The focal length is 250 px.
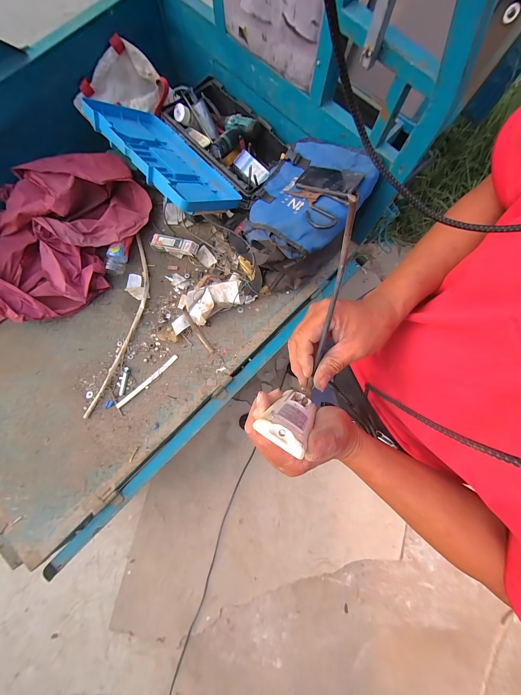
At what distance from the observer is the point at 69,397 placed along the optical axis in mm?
818

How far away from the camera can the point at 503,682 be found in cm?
101.3

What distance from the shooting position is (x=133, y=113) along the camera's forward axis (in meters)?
0.79

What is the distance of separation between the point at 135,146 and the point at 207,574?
176.4 centimetres

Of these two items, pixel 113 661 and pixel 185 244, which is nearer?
pixel 185 244

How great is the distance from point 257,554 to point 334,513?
43.2 cm

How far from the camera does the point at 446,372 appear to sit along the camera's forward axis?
25.6 cm

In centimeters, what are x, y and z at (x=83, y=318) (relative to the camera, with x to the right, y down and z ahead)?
(-61.2, -10.0, 86.9)

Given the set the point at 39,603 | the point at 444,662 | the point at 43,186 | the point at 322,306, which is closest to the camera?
the point at 322,306

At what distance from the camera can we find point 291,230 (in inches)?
24.44

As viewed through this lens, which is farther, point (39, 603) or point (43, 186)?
point (39, 603)

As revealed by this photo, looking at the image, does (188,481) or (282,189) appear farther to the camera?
(188,481)

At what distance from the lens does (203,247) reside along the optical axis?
0.90 meters

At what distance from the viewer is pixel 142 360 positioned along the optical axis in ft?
2.74

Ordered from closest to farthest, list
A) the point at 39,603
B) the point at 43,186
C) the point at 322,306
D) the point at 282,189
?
the point at 322,306 < the point at 282,189 < the point at 43,186 < the point at 39,603

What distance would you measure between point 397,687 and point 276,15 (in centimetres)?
246.2

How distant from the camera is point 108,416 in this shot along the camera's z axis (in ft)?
2.62

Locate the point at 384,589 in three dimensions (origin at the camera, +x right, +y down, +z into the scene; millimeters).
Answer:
(582, 1134, 1175)

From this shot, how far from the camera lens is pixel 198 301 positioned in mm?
831

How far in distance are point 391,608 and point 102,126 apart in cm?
214.3

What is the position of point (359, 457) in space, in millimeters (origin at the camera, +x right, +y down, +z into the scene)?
(114, 127, 288)

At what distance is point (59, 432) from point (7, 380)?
10.51 inches

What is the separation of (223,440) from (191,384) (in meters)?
0.61
